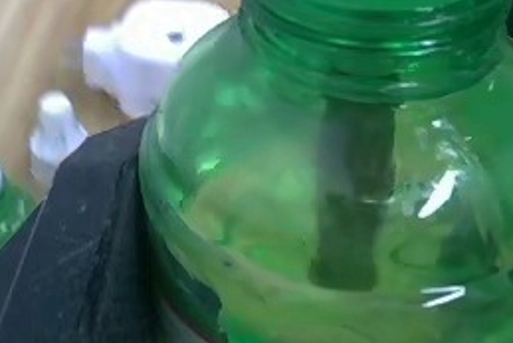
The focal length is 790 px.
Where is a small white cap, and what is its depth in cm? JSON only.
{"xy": [54, 129], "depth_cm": 33.1}
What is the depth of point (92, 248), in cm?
6.6
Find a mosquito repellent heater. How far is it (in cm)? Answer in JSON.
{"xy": [149, 44], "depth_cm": 37.1}
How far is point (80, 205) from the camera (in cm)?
7.2
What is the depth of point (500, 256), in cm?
6.7
